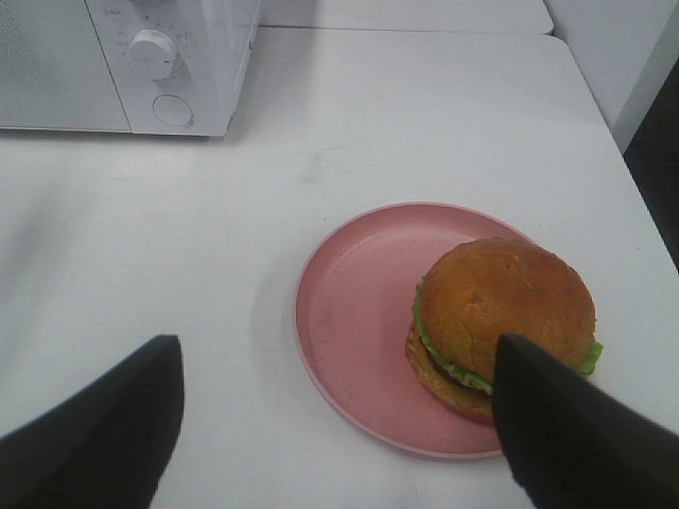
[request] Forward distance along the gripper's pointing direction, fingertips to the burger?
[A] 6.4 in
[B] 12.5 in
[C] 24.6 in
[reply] A
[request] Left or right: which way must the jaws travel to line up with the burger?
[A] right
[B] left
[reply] A
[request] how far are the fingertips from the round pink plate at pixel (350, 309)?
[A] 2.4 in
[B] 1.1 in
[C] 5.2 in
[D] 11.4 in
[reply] D
